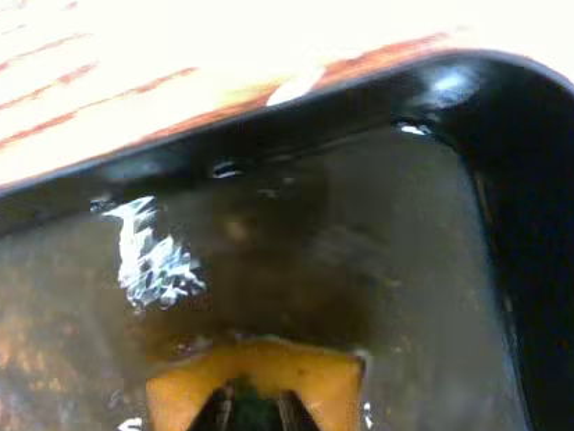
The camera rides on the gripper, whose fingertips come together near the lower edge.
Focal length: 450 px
**Question:** How far is the black tray seen at <570, 278> from the end effector fingertips? A rough figure will do. Reply in plain English.
**Answer:** 3 inches away.

**Question:** How far away does the yellow sponge seen at <250, 374> sit from the point where this was shot? A rough figure will do. Reply in plain English.
**Answer:** Looks like 4 inches.

**Question:** Within 0.84 inches, is the end effector aimed at the yellow sponge seen at <250, 374>?
**Answer:** Yes.

